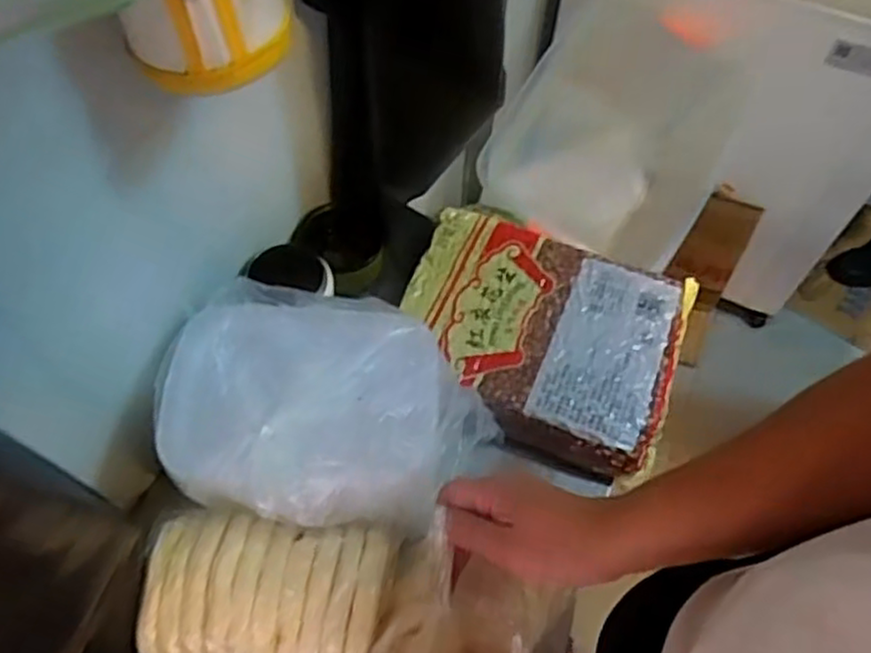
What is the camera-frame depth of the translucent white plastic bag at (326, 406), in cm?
56.6
